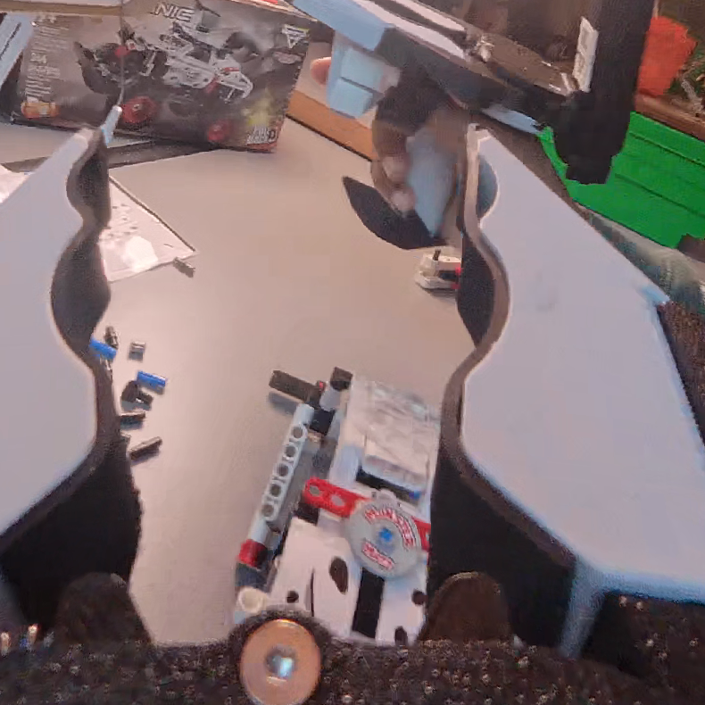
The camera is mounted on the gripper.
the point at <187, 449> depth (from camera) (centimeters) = 35
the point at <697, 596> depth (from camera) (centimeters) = 7
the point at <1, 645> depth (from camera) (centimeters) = 7
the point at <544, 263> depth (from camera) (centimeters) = 10
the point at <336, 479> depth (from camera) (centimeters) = 25
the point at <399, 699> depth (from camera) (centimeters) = 6
